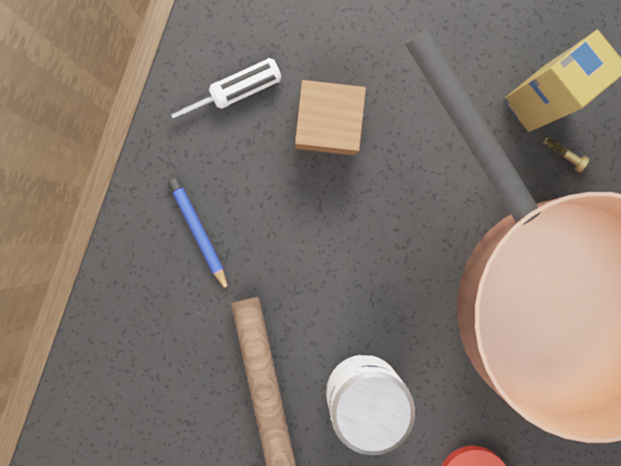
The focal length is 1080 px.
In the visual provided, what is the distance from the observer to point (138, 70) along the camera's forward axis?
1.902 metres

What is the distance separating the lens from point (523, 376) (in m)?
0.965

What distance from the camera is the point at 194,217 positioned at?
3.136 feet

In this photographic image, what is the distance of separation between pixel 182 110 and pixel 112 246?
135 mm

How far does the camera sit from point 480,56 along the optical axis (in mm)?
970

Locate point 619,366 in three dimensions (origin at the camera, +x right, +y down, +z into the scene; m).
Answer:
(0.279, 0.120, 0.967)

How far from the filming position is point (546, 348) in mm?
966

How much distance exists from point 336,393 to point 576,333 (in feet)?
0.823

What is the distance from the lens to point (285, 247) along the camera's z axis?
0.966m

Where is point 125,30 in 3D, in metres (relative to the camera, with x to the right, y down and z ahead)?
(-0.304, -0.331, 1.789)

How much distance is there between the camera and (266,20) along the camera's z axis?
3.171ft

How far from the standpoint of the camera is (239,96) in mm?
948

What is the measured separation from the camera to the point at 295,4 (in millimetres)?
967

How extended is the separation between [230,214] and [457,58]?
0.810 feet

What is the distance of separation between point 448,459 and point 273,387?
0.554 feet

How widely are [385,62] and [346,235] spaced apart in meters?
0.159

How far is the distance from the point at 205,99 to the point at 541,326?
14.21 inches

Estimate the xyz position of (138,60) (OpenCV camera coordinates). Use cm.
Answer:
(-30.0, -30.1, 190.2)
